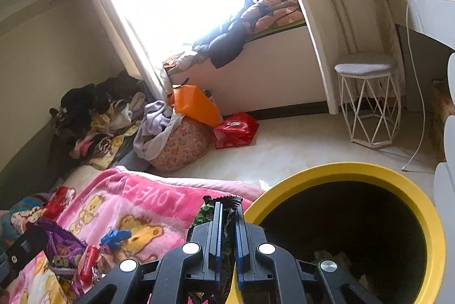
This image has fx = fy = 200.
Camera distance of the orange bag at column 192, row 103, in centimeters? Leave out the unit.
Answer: 146.9
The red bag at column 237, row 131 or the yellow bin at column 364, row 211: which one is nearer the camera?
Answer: yellow bin
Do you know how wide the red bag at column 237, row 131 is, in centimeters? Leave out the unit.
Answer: 35.3
